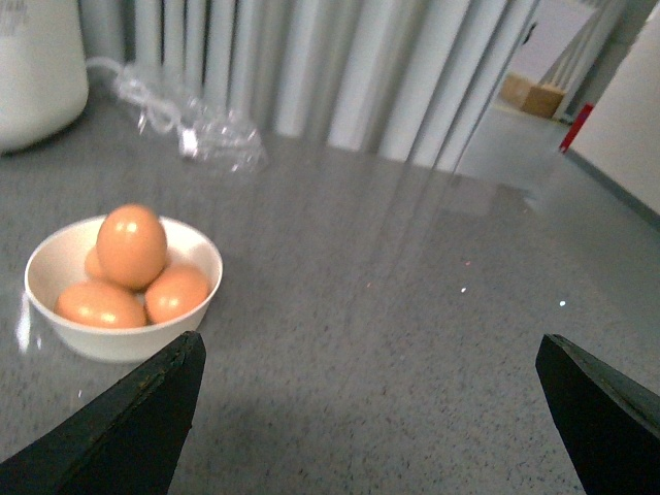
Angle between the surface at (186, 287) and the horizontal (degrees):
17
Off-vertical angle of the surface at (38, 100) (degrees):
2
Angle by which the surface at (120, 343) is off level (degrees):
74
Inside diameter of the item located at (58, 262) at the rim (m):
0.112
